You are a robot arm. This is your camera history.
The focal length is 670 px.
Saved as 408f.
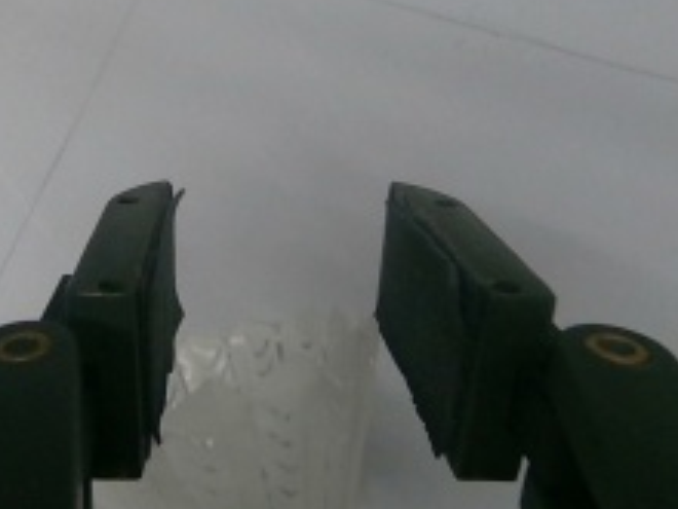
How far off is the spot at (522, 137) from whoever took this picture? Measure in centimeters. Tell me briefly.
Roughly 16.3 centimeters from the viewpoint.
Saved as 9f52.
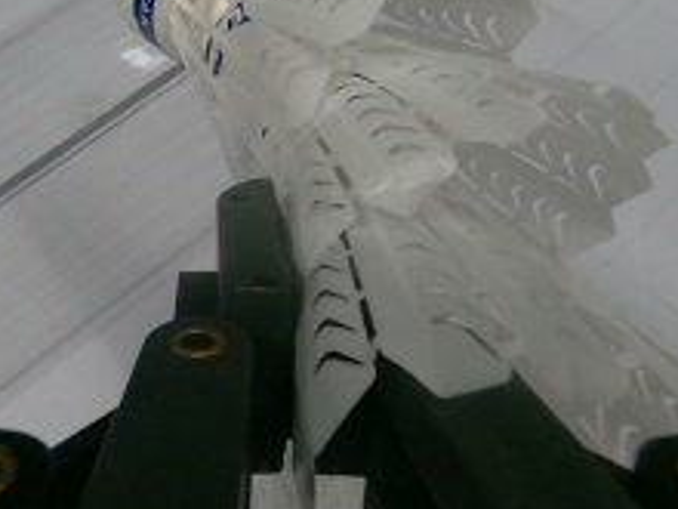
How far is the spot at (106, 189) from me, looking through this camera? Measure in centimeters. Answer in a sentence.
It's 23.5 centimeters away.
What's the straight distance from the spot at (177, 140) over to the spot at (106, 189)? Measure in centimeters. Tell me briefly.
Around 3.3 centimeters.
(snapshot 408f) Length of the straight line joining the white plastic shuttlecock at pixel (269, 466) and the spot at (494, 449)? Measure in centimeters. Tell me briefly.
About 6.2 centimeters.
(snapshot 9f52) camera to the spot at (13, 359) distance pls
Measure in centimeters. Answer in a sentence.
The depth is 20.3 centimeters.
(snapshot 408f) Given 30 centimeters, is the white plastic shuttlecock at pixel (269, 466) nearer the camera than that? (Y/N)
Y
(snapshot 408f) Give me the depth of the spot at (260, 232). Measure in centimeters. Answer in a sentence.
The depth is 15.5 centimeters.
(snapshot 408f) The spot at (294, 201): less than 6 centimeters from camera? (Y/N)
N
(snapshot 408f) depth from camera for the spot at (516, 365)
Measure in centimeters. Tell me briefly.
7.8 centimeters.
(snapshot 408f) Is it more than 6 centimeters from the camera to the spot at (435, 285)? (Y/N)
Y
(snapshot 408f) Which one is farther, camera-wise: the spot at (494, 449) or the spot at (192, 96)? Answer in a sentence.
I think the spot at (192, 96).
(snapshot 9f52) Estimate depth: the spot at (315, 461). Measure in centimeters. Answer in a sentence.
Its depth is about 7.6 centimeters.
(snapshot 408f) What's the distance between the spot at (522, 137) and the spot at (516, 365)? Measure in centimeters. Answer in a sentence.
I get 9.6 centimeters.
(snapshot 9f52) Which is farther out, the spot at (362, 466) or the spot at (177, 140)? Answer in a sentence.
I'd go with the spot at (177, 140).
